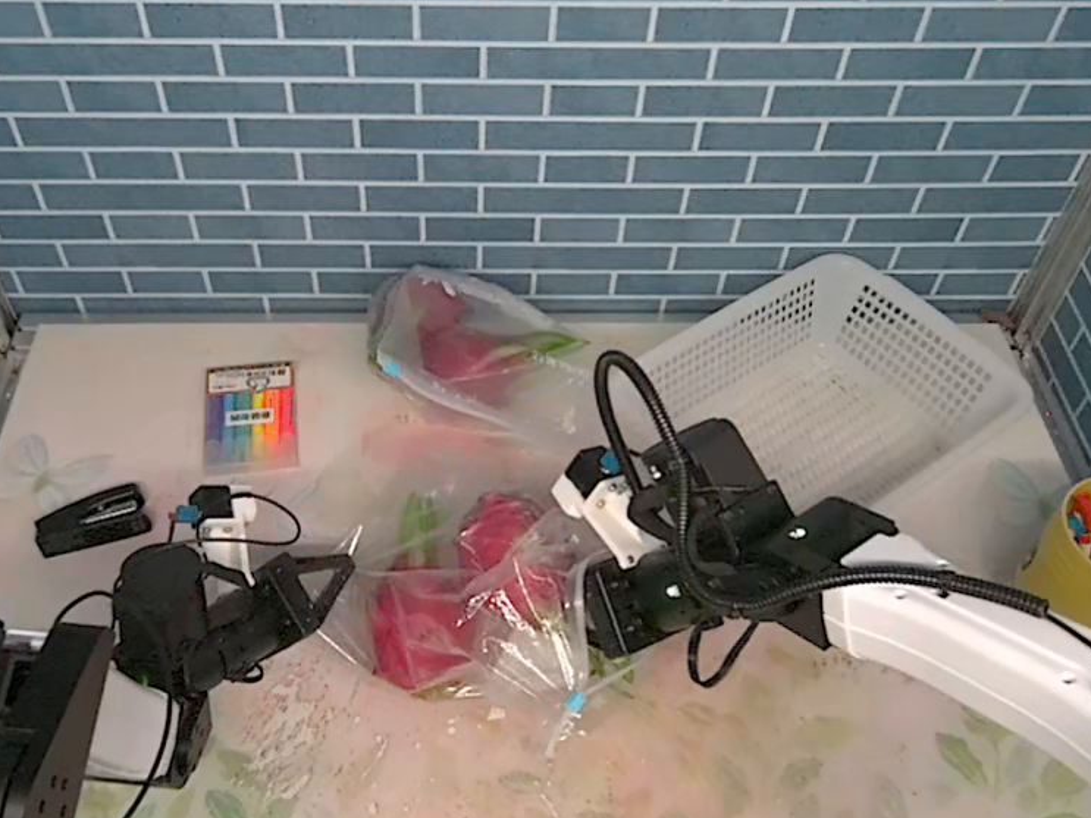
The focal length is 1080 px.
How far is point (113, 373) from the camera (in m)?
1.19
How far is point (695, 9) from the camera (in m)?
0.98
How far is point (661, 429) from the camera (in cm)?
68.0
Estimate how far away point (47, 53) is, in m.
1.01
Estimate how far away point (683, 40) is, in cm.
100.0
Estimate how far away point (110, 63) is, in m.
1.02
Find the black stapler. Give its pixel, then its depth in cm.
(113, 514), 104.1 cm
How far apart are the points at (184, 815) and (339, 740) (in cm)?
13.7
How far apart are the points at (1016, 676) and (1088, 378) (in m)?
0.80
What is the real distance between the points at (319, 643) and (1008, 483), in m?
0.72
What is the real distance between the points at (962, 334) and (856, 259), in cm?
13.7
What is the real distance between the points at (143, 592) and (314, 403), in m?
0.43
